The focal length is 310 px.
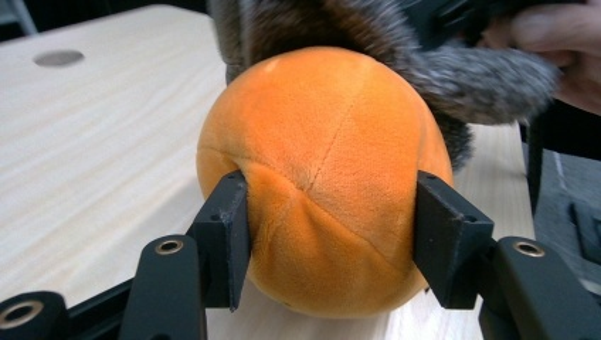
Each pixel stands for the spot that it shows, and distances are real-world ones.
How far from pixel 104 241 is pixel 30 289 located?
0.040 m

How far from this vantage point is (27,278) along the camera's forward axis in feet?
0.552

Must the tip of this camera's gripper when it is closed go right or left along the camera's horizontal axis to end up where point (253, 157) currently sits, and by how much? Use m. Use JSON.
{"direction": "left", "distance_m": 0.023}

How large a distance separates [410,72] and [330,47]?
3.3cm

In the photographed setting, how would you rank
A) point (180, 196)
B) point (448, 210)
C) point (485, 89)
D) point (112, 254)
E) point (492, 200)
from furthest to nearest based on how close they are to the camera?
1. point (492, 200)
2. point (180, 196)
3. point (112, 254)
4. point (485, 89)
5. point (448, 210)

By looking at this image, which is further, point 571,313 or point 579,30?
point 579,30

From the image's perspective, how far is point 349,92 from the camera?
0.288 ft

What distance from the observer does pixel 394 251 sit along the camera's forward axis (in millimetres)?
88

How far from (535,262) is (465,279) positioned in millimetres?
16

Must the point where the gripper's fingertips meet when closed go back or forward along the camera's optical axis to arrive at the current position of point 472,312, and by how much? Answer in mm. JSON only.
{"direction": "forward", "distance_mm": 63}

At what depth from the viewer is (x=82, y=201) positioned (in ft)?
0.690

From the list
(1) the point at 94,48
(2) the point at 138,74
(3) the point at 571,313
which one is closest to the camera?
(3) the point at 571,313

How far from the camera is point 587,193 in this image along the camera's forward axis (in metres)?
1.295

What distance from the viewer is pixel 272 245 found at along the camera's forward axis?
0.087 meters

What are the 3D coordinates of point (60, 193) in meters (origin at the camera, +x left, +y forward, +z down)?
(0.169, 0.214, 0.016)

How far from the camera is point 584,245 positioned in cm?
107.3

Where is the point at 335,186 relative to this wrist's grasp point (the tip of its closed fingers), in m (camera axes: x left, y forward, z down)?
(0.000, -0.029, -0.003)

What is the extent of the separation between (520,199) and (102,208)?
0.321 meters

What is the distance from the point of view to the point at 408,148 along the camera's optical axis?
0.088m

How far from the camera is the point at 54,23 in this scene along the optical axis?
1719mm

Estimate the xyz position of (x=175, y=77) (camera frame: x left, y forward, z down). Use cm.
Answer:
(14.5, 35.4, -10.8)

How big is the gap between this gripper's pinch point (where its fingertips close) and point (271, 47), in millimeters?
65

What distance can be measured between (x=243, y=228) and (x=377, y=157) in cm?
4.2

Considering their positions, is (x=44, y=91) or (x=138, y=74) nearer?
(x=44, y=91)

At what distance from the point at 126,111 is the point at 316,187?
0.918ft

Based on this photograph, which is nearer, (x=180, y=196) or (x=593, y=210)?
(x=180, y=196)

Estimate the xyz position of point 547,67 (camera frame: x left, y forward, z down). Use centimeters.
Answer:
(-9.6, 11.8, -4.0)
